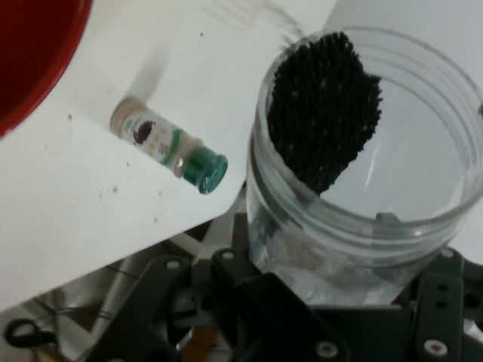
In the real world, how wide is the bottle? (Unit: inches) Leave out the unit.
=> 1.3
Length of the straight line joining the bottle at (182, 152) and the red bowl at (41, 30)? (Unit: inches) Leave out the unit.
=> 6.5
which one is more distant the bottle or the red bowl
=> bottle
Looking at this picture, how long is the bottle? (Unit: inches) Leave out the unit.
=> 4.3
